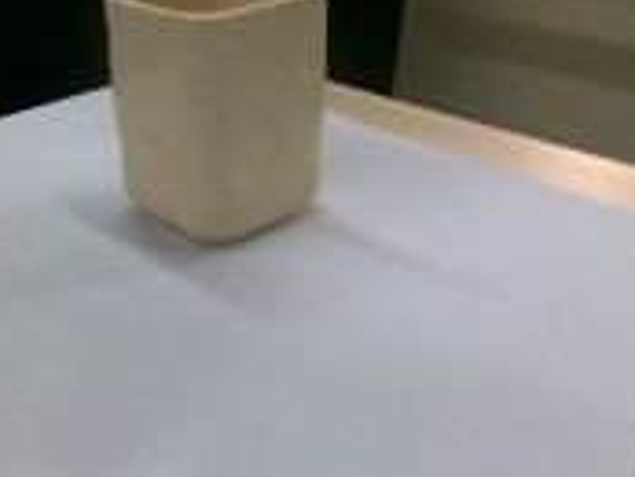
In this image, the depth of the spot at pixel (247, 423) is roughly 0.267 meters.
The image puts the spot at pixel (379, 269) at a depth of 0.361 meters.
The range from the camera to the spot at pixel (258, 467) is 0.249 meters.
As far as I can tell, the spot at pixel (284, 199) is 0.386 meters from the camera.
Seen from the camera, the spot at pixel (379, 284) lies at a depth of 0.350 meters.
